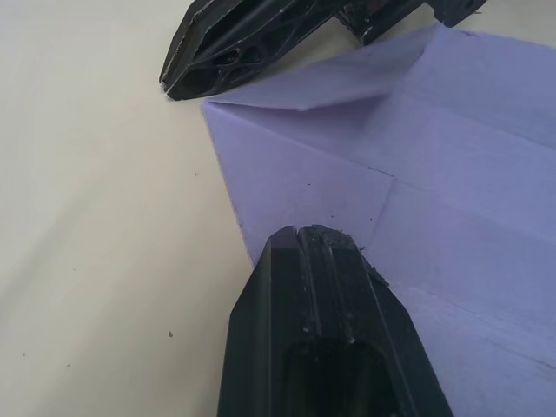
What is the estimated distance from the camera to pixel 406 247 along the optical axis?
97mm

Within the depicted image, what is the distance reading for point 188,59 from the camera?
104mm

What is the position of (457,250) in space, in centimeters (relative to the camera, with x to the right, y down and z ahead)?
(5.0, 1.2, 9.5)

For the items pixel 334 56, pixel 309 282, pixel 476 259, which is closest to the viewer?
pixel 309 282

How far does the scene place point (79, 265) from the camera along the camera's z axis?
0.299 feet

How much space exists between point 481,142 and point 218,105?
8.8 centimetres

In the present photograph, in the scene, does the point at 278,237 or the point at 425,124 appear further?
the point at 425,124

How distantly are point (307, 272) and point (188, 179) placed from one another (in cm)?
5.8

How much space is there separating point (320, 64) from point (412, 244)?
0.077 metres

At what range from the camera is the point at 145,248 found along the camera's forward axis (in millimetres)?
95

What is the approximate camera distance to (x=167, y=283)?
0.297 ft

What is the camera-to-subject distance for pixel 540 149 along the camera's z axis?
11.3cm

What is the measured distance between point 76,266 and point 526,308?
118 mm

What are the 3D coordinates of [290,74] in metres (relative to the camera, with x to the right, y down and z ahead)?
(0.005, -0.051, 0.129)

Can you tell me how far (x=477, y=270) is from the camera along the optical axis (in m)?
0.092

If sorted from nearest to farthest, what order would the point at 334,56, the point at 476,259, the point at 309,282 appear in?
1. the point at 309,282
2. the point at 476,259
3. the point at 334,56

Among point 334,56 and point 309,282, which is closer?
point 309,282

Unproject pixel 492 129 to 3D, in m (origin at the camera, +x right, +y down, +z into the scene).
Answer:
(0.073, -0.027, 0.116)

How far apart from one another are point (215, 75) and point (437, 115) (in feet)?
0.249

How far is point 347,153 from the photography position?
0.351ft

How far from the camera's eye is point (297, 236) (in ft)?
0.257

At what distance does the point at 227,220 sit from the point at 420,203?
0.190 ft
